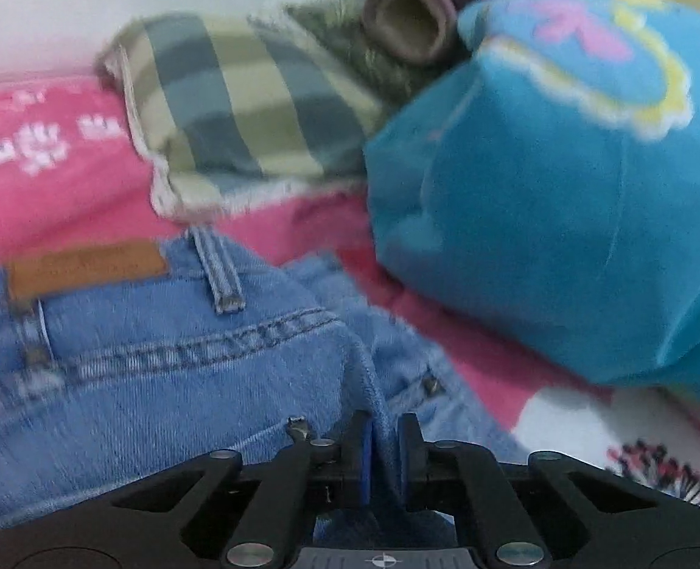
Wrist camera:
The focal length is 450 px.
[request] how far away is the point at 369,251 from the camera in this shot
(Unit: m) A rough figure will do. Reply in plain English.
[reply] The depth of the point at 369,251 is 0.31 m.
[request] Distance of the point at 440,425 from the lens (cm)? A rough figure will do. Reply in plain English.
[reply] The point at 440,425 appears at a camera distance of 19 cm.
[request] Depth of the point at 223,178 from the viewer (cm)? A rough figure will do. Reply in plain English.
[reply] The point at 223,178 has a depth from the camera of 31 cm.
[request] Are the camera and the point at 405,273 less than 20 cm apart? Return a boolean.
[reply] False
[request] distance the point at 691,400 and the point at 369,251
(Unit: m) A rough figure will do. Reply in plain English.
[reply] The straight-line distance between the point at 691,400 and the point at 369,251 is 0.25 m.
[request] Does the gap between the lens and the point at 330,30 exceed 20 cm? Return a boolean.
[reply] True
